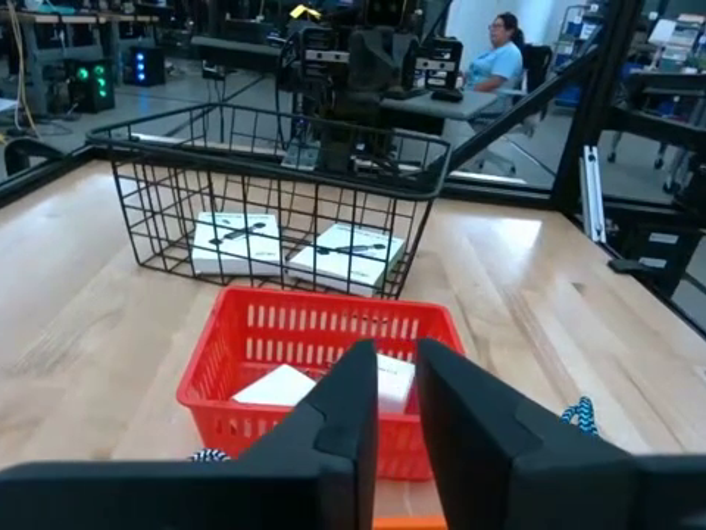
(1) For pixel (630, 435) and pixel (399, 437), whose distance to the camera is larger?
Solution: Pixel (630, 435)
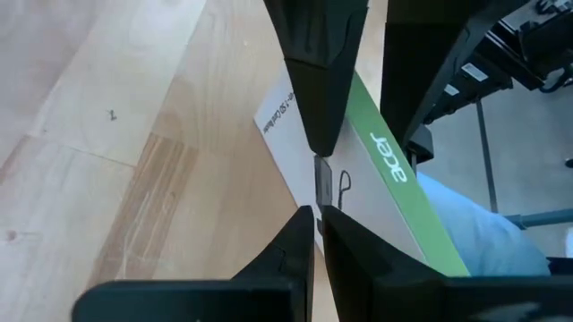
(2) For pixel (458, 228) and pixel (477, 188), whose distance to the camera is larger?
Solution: Pixel (477, 188)
